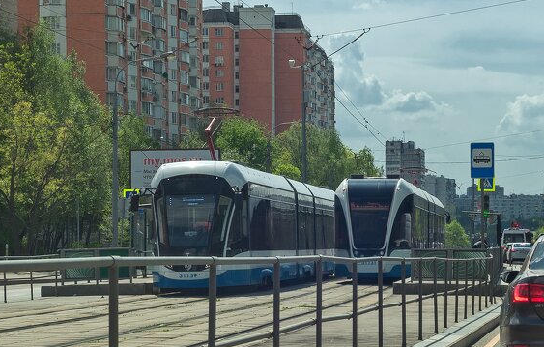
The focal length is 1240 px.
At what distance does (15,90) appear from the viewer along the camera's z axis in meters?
59.3

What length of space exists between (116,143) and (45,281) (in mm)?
43070

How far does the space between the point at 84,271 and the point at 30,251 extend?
192ft

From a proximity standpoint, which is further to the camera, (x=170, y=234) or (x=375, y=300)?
(x=170, y=234)

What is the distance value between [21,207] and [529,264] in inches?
2054

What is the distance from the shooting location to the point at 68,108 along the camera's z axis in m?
67.4

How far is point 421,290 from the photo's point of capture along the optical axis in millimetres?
16355

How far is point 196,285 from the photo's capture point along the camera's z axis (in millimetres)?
7626

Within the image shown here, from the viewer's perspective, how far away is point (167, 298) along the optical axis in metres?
7.40

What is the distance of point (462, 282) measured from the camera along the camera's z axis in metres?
20.7

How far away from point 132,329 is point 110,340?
31 centimetres

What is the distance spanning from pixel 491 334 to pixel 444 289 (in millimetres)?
1623

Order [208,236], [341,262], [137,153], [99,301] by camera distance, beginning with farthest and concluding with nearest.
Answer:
1. [137,153]
2. [208,236]
3. [341,262]
4. [99,301]

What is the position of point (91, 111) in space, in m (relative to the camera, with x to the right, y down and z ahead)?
(-10.40, -3.55, 72.58)

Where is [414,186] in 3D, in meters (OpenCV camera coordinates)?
(4.57, 0.40, 39.83)

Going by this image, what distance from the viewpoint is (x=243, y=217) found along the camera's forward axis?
101 ft

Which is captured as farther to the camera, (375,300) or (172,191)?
(172,191)

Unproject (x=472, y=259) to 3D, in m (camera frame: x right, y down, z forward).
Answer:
(3.54, 1.52, 21.82)

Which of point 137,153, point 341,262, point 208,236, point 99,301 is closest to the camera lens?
point 99,301

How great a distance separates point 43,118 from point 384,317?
46.4 metres

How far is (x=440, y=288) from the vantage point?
17.8m

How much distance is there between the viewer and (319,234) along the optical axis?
1554 inches

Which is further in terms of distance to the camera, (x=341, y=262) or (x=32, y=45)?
(x=32, y=45)
